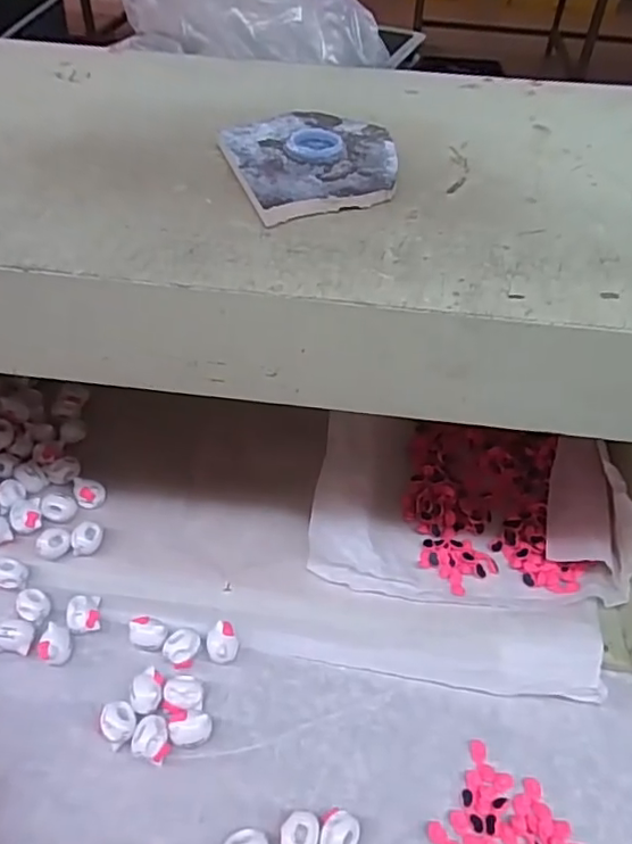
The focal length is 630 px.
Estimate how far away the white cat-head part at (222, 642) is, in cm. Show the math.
Edges: (222, 620), (222, 664)
Physical size ≈ 3.1 cm
Apparent size = 664 - 620 = 44 px
Depth = focal length · physical size / apparent size = 630 · 3.1 / 44 = 44.4 cm
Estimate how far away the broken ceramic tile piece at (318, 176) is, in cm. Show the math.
Edges: (234, 175), (395, 143)
Physical size ≈ 8.4 cm
Apparent size = √((395 - 234)² + (175 - 143)²) = 164 px
Depth = focal length · physical size / apparent size = 630 · 8.4 / 164 = 32.3 cm
